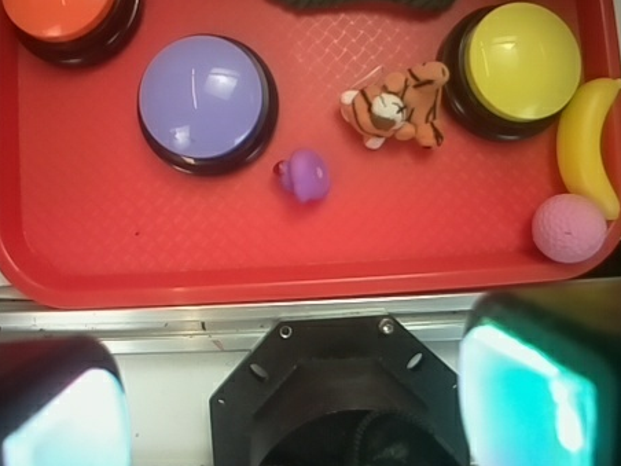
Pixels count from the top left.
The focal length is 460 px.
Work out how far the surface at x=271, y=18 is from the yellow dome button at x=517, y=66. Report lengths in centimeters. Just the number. 15.0
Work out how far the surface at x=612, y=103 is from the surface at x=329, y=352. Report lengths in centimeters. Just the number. 22.8
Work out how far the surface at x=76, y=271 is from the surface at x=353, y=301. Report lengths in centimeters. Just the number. 17.2
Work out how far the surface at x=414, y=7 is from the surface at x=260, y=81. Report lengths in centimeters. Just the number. 10.8
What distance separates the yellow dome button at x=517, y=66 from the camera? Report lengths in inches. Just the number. 9.8
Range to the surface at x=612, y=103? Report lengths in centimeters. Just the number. 26.7
